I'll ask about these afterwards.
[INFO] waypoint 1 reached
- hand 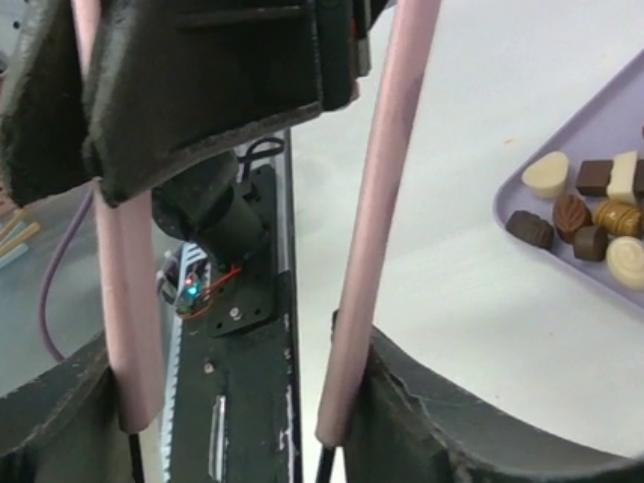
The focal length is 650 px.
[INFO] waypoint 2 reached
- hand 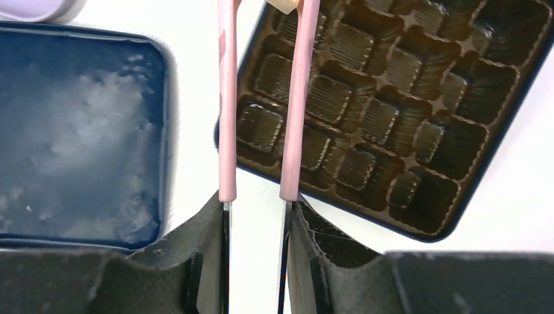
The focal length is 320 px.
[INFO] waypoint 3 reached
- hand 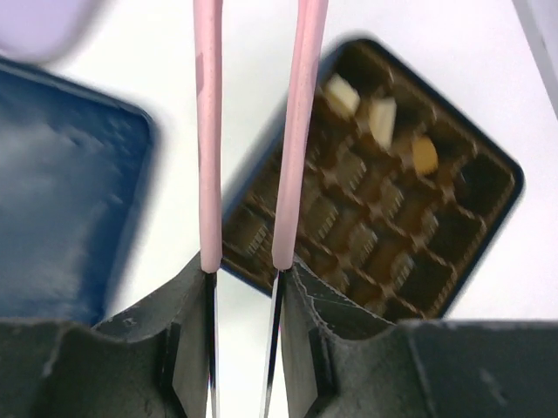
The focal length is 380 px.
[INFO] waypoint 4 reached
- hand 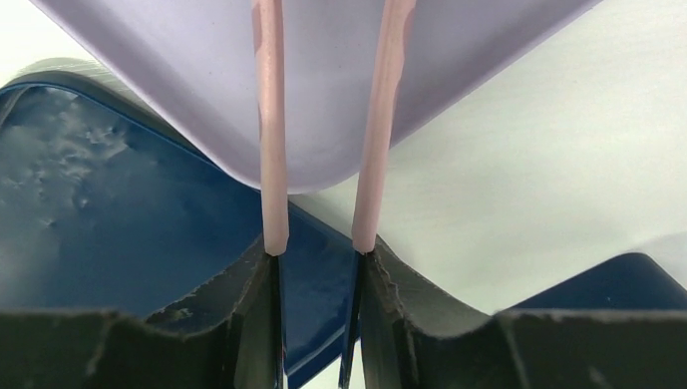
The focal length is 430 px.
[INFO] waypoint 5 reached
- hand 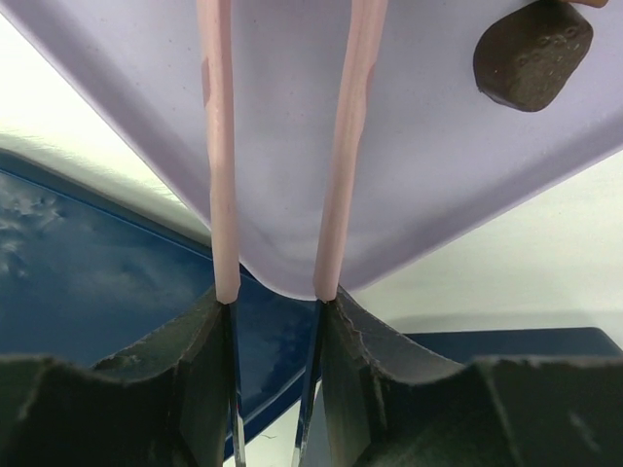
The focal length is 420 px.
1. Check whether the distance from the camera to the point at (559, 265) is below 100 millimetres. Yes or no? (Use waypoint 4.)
No
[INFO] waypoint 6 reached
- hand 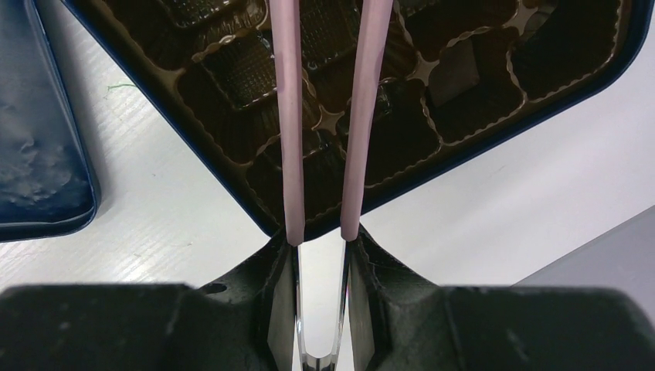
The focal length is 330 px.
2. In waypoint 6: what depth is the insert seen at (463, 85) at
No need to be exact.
163 millimetres
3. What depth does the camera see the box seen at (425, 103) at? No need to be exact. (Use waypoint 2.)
230 millimetres
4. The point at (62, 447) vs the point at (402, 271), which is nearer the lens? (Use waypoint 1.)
The point at (62, 447)
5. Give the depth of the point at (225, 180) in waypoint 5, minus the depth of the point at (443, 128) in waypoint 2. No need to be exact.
-168 millimetres
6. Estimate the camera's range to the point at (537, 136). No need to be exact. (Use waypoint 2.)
286 millimetres
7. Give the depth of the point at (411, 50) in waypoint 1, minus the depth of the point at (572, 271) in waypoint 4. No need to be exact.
-152 millimetres
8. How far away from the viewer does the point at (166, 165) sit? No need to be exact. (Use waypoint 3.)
279 millimetres
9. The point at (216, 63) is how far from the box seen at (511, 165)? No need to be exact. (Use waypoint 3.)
276 millimetres
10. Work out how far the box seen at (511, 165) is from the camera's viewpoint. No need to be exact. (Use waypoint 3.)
296 millimetres
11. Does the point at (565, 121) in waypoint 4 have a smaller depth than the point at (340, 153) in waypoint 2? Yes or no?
Yes
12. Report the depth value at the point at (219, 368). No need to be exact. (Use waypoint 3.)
303 millimetres
